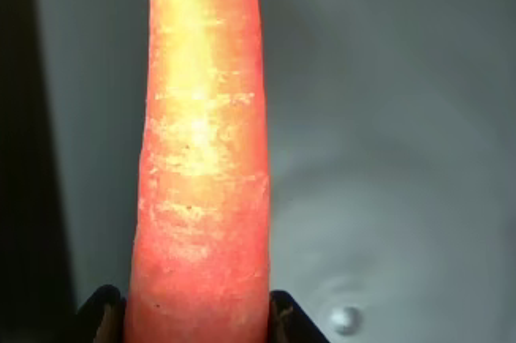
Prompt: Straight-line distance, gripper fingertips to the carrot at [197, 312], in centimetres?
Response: 1.8

